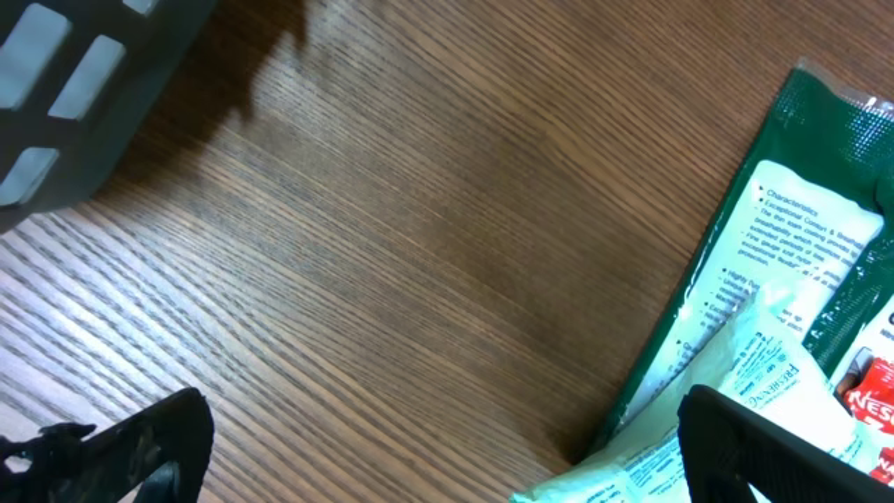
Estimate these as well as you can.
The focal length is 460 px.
Which way should the end effector shift to line up with the green packet at 799,218, left or right?
Compared with the jaws, the green packet at 799,218 is off to the right.
From the tips of the fingers, how far forward along the approach axis is the green packet at 799,218? Report lengths in centimetres. No need to be exact.
Measured along the approach axis, the fingertips are short of the green packet at 799,218 by 9 centimeters.
